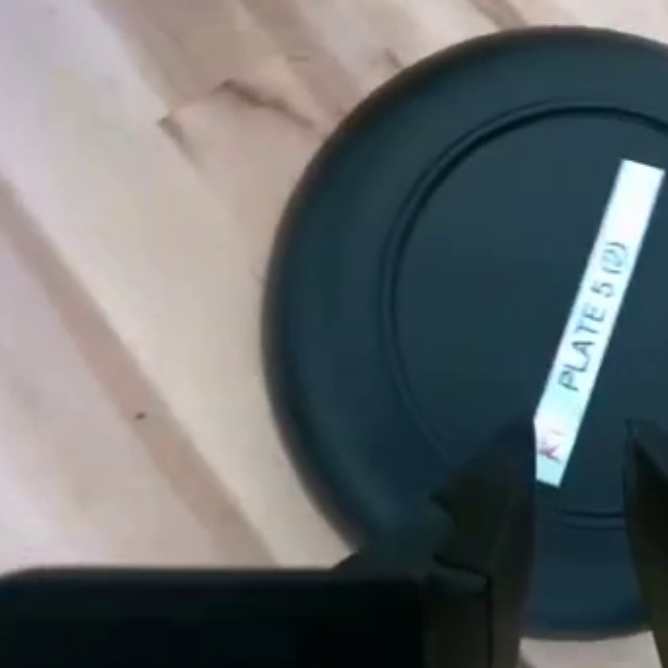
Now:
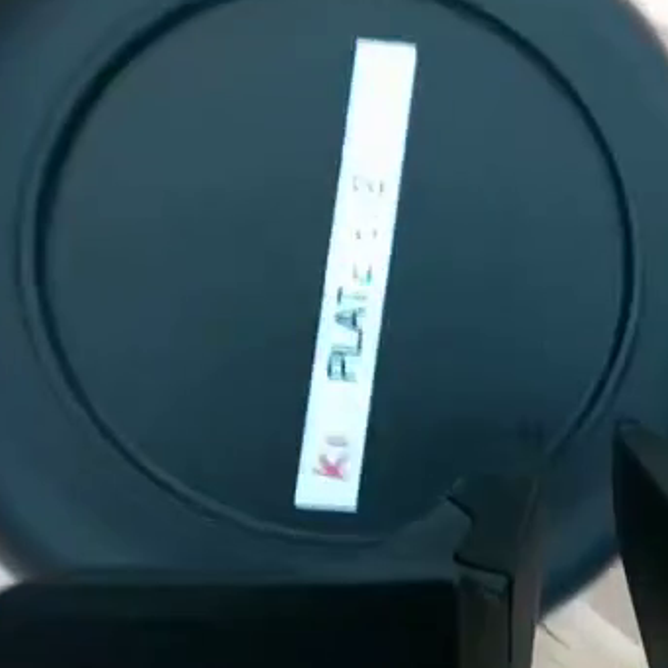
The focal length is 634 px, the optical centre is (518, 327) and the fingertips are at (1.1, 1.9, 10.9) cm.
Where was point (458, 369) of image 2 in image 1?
[649, 400]
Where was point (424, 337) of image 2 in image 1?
[629, 376]
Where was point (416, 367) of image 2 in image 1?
[619, 396]
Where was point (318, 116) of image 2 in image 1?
[583, 210]
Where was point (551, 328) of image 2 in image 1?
out of view
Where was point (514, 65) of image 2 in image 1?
out of view
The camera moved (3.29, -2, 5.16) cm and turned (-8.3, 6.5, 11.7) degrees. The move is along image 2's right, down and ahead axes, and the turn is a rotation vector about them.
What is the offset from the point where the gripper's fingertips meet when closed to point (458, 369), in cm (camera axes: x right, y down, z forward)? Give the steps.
Same point in image 1: (649, 400)
Lens distortion: small
Corrected for the turn = (649, 400) rotated by (8.3, -6.5, -11.7) degrees = (578, 288)
Parallax in x = 578 - 458 = 120 px
Pixels from centre = 578 - 518 = 60 px
Depth = (focal length * move right - pixels from centre * move ahead) / parallax = (634 * 3.29 - 60 * 5.16) / 120 = (2085.86 - 309.6) / 120 = 1776.26 / 120 = 14.8 cm
Right of the camera = (x - centre x) * depth / focal length = (458 - 518) * 14.8 / 634 = -1.4 cm
Down from the camera = (y - centre y) * depth / focal length = (369 - 327) * 14.8 / 634 = 1.0 cm
From the fingertips = (right, down, depth) - fingertips = (-1.4, 1.0, 14.8) - (1.1, 1.9, 10.9) = (-2.5, -0.9, 3.9) cm
Is that point where the fingertips would close? no
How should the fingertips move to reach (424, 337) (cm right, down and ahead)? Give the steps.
Same point in image 1: (629, 376)
Lens distortion: small
Corrected for the turn = (629, 376) rotated by (8.3, -6.5, -11.7) degrees = (555, 269)
Parallax in x = 555 - 424 = 131 px
Pixels from centre = 555 - 518 = 37 px
Depth = (focal length * move right - pixels from centre * move ahead) / parallax = (634 * 3.29 - 37 * 5.16) / 131 = (2085.86 - 190.92) / 131 = 1894.94 / 131 = 14.5 cm
Right of the camera = (x - centre x) * depth / focal length = (424 - 518) * 14.5 / 634 = -2.1 cm
Down from the camera = (y - centre y) * depth / focal length = (337 - 327) * 14.5 / 634 = 0.2 cm
From the fingertips = (right, down, depth) - fingertips = (-2.1, 0.2, 14.5) - (1.1, 1.9, 10.9) = (-3.2, -1.7, 3.6) cm
Is that point where the fingertips would close? no
